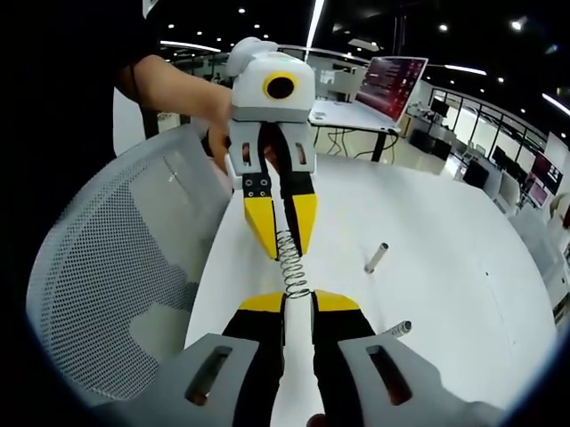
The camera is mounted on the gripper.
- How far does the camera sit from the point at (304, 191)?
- Looks like 0.158 metres.
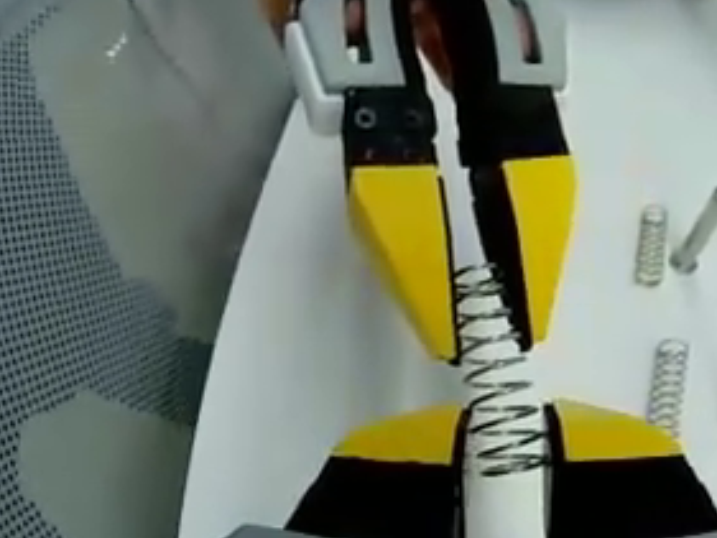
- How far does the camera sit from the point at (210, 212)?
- Looks like 0.304 metres.
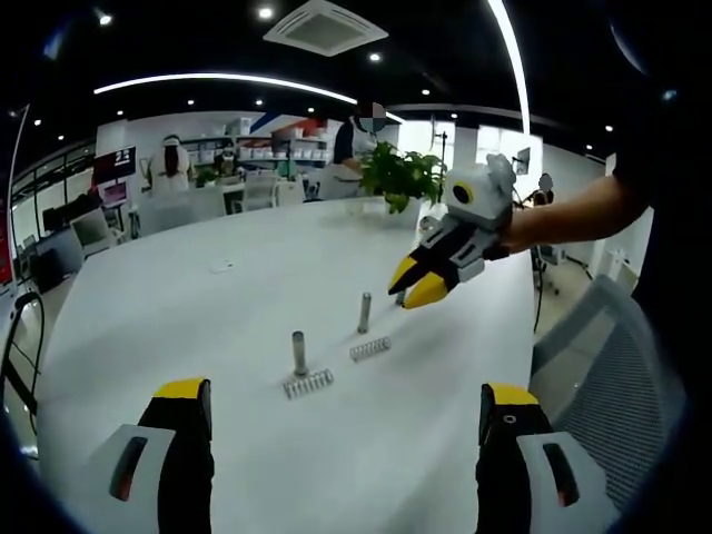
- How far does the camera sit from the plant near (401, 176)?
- Looks like 0.791 metres.
